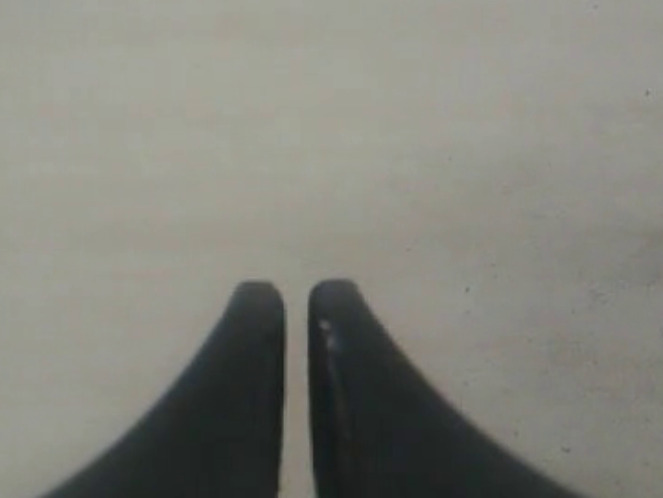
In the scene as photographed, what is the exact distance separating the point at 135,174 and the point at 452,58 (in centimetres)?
18.2

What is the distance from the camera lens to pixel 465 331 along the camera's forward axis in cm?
32.4

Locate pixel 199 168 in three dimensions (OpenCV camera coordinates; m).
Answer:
(-0.058, -0.035, 0.399)

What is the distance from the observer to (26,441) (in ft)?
0.950

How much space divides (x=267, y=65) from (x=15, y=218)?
6.33 inches

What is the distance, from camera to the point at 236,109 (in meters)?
0.437

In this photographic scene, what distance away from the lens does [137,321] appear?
1.077 ft

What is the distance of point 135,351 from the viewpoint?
318mm

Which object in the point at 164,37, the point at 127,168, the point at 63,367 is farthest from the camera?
the point at 164,37

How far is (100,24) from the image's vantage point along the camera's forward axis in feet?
1.668

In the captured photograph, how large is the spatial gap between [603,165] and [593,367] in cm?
11.9

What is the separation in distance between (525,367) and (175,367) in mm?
117

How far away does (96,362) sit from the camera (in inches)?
12.36

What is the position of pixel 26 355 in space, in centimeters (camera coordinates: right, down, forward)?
(-10.5, 3.6, 31.7)

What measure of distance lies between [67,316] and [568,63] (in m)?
0.285

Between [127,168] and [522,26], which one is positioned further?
[522,26]

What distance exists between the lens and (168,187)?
1.279 feet

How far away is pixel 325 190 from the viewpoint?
0.387 metres

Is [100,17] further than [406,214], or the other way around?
[100,17]

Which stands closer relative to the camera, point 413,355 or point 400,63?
point 413,355

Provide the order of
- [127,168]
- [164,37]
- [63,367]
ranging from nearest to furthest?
[63,367] < [127,168] < [164,37]

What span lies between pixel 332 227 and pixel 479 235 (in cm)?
5.9

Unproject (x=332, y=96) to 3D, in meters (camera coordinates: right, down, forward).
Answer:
(0.001, -0.075, 0.445)
